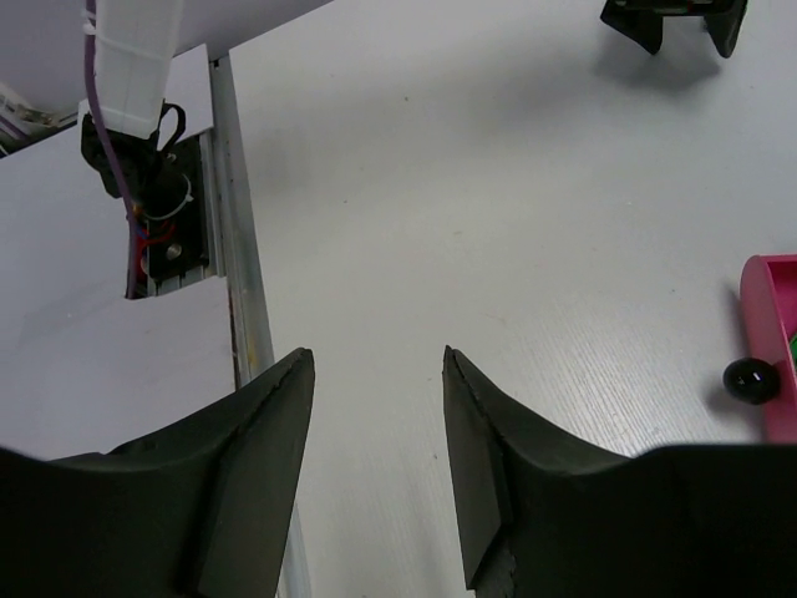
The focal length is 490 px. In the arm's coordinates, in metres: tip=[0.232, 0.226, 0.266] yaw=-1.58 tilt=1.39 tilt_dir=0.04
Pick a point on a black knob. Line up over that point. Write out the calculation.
Black knob: pixel (751, 379)
Where the gripper would land: (473, 483)
Offset right in the picture ≈ 0.186 m
Offset up in the picture ≈ 0.049 m
Picture right, in the arm's axes = (cos(yaw), sin(yaw)) = (cos(-1.58), sin(-1.58)) = (-0.009, -1.000)
Picture up, in the arm's axes = (-sin(yaw), cos(yaw)) = (1.000, -0.009)
Move = offset right × picture right + offset up × picture up = 0.186 × (-0.009, -1.000) + 0.049 × (1.000, -0.009) = (0.047, -0.186) m
New position = tip + move = (0.232, 0.226) + (0.047, -0.186) = (0.279, 0.040) m
Length of the move = √(0.047² + (-0.186)²) = 0.192 m
Lined up before the move (within 0.02 m)? 0.192 ≥ 0.02, so no
